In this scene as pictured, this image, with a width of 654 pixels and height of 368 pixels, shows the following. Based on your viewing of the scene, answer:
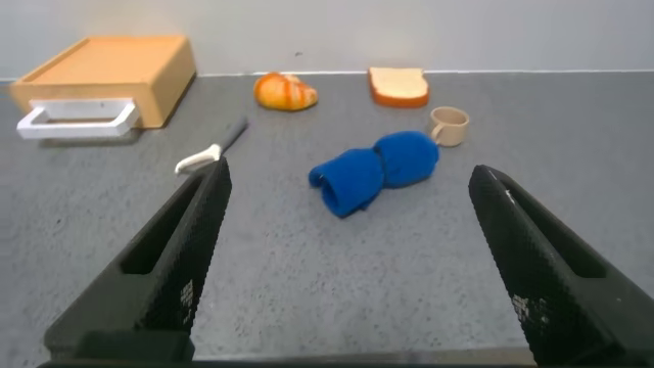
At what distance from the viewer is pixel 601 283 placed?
2.91 inches

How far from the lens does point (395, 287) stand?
1.033 ft

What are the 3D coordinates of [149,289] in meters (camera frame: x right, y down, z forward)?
(-0.038, 0.022, 0.071)

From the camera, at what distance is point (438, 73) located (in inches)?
27.25

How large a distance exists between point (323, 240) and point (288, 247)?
3.8cm

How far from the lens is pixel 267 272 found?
0.327 meters

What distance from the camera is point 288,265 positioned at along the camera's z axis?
0.333 meters

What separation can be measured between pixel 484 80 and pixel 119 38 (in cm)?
72.2

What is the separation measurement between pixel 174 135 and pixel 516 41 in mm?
673

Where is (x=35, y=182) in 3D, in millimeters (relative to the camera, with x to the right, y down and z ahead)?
(-377, -7, 427)

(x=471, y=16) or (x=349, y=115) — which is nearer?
(x=349, y=115)

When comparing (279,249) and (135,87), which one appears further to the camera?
(135,87)

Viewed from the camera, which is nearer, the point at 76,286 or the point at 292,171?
the point at 76,286

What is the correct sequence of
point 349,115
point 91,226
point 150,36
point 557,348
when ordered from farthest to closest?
point 150,36 > point 349,115 > point 91,226 > point 557,348

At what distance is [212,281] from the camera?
0.319 m

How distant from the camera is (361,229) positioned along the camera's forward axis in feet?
1.210

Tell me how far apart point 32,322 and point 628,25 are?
40.38 inches

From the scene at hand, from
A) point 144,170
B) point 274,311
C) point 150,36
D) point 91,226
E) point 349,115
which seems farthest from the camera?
point 150,36

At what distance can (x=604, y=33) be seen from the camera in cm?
65.7

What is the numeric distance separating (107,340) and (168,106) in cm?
54.5

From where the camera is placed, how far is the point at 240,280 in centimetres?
32.0

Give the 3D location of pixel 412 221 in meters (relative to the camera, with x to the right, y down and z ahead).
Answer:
(0.100, 0.038, 0.379)

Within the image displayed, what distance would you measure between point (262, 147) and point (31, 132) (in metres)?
0.313
